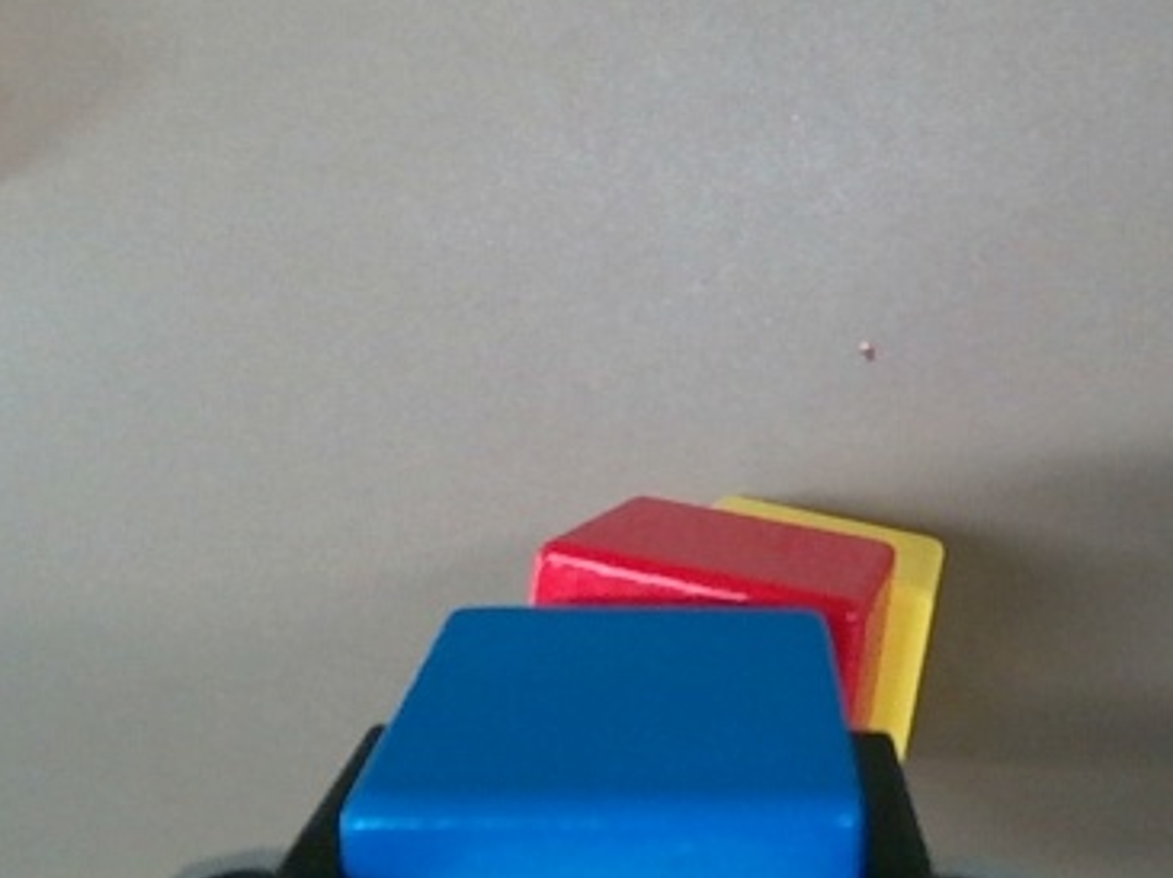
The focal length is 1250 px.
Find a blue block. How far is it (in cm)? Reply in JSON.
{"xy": [600, 821], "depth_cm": 12.0}
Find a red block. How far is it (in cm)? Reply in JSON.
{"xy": [642, 552], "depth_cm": 18.6}
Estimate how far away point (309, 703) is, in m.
0.303
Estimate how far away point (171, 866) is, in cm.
31.4
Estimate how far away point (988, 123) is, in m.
0.262
